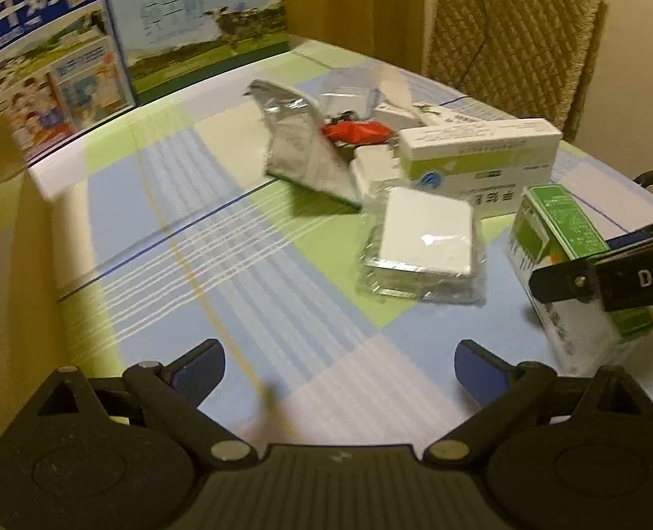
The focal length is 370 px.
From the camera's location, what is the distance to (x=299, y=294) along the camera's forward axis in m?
0.24

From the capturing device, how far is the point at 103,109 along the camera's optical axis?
447 mm

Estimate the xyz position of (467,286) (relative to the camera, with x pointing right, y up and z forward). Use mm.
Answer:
(85, -13, 214)

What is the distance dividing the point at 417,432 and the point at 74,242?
32.7 cm

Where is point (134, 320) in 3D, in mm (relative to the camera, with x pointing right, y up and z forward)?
(-135, -40, 236)

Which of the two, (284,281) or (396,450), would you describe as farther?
(284,281)

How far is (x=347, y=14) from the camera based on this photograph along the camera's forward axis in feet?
2.42

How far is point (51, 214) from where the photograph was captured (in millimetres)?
329

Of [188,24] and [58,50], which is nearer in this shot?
[58,50]

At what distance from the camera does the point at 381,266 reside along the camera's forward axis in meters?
0.21

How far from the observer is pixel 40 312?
20.3 cm

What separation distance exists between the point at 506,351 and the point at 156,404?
186 mm

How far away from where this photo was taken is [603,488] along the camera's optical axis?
3.9cm

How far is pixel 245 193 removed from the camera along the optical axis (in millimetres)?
314

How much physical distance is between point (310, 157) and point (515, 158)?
151mm

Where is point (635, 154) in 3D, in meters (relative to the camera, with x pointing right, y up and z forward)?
(0.694, 0.242, 0.596)

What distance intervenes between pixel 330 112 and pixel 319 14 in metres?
0.49

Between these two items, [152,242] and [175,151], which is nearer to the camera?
[152,242]

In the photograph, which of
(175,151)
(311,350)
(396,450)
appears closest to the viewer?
(396,450)

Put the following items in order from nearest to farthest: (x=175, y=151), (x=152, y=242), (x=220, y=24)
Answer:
(x=152, y=242)
(x=175, y=151)
(x=220, y=24)

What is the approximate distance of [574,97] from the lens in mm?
596

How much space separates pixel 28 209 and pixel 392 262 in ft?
1.04

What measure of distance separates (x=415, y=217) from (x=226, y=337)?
0.14 meters
